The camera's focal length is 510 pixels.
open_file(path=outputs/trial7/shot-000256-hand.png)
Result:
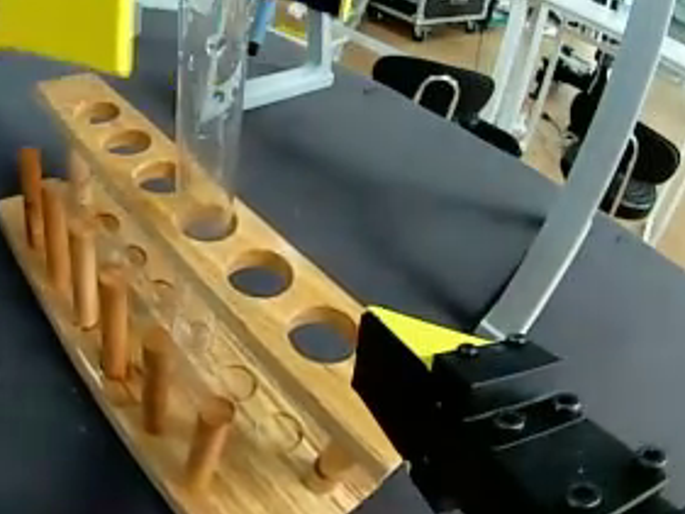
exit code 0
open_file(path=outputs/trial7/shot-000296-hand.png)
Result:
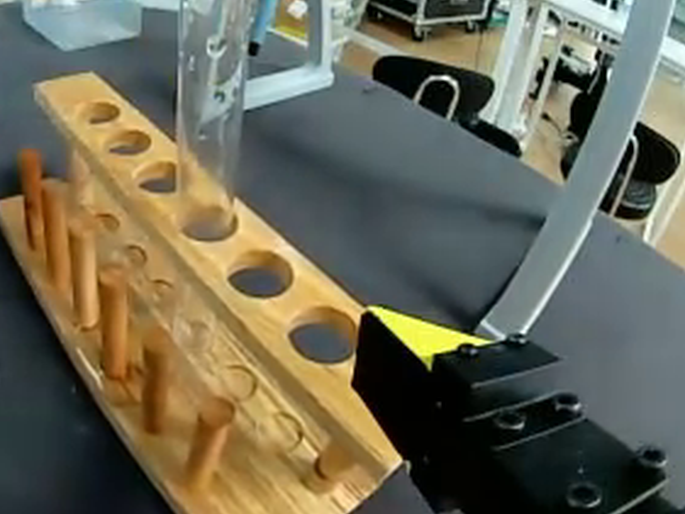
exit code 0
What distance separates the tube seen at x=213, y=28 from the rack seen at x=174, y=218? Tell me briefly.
75 millimetres

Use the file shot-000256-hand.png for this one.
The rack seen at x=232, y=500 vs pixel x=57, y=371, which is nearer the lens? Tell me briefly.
It looks like the rack seen at x=232, y=500 is nearer.

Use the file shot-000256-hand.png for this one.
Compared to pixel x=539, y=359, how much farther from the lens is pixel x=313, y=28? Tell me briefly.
Pixel x=313, y=28 is 351 millimetres farther back.

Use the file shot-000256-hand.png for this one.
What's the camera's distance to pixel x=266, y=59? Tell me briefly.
Estimated at 508 millimetres.

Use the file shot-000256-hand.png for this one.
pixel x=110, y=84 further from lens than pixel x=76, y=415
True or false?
true

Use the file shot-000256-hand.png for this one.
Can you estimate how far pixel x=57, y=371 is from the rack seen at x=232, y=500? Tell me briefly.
The distance is about 100 millimetres.

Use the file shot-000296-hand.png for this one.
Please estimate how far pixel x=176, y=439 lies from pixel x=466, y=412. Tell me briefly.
About 141 millimetres apart.

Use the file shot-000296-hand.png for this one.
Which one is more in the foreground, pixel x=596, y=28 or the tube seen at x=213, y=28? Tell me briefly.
The tube seen at x=213, y=28, it seems.

